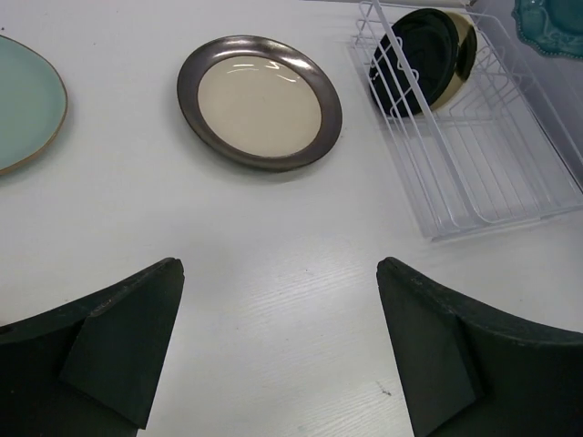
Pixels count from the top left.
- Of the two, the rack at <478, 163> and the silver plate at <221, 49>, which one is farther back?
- the rack
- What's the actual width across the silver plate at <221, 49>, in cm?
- 22.1 cm
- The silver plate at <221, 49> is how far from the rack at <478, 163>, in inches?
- 17.5 in
